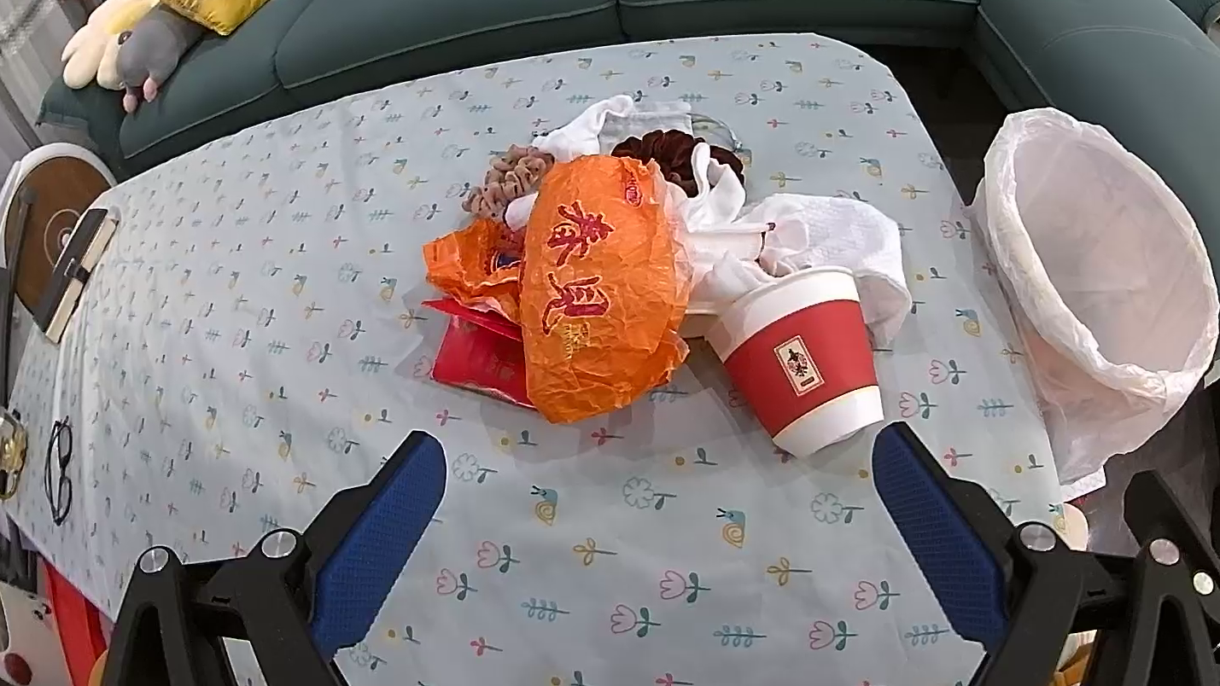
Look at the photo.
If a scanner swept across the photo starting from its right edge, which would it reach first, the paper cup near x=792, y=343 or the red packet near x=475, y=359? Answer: The paper cup
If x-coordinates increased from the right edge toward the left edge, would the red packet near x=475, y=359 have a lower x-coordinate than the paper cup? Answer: No
